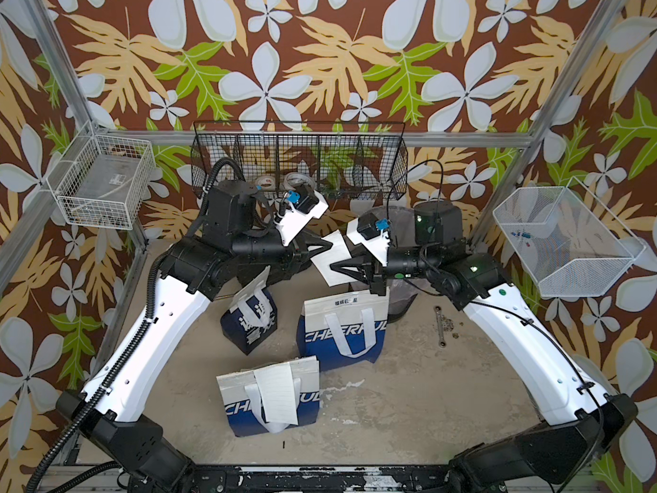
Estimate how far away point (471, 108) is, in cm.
90.9
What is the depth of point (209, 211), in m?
0.477
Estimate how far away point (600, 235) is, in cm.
74.6
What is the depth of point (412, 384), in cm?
91.7
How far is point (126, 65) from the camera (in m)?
0.825
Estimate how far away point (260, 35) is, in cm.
77.3
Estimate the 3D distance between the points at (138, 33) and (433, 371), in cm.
108.7
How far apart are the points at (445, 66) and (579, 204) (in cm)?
44.5
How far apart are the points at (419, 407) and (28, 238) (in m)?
0.951
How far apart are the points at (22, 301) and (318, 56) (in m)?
0.839
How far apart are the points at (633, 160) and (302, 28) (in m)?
0.723
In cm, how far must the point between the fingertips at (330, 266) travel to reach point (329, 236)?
7.5
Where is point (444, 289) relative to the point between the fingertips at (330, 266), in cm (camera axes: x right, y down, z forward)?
15.3, 3.8, -13.8
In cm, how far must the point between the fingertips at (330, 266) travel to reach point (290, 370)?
21.4
